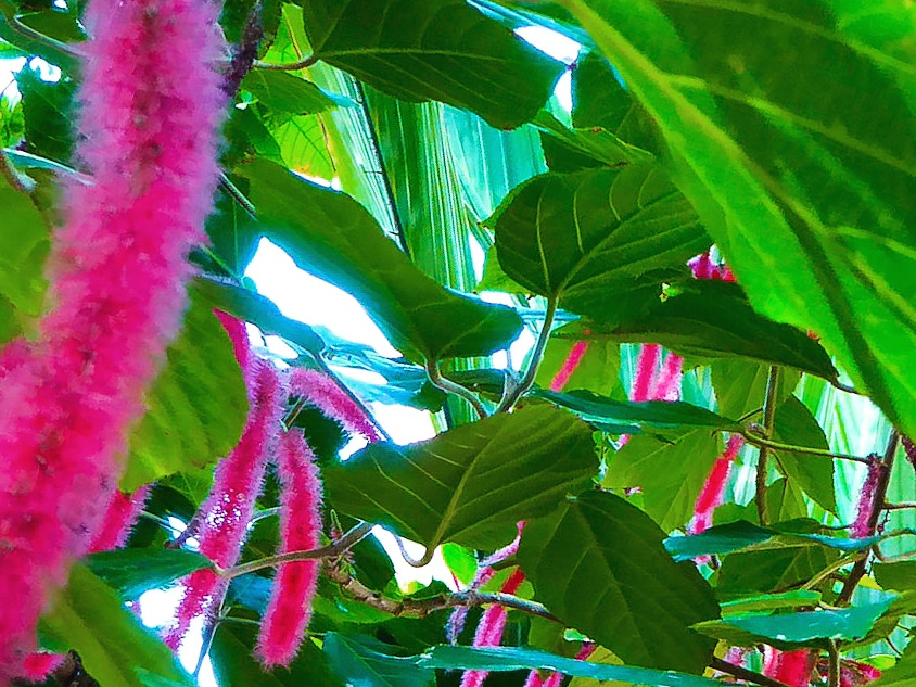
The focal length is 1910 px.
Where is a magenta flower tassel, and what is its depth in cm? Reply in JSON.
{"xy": [292, 539], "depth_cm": 96.8}
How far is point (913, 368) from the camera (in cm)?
64.6
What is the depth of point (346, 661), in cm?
135.3
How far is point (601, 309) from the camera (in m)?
1.216
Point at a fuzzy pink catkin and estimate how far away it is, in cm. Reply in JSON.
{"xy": [232, 496], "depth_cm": 97.0}
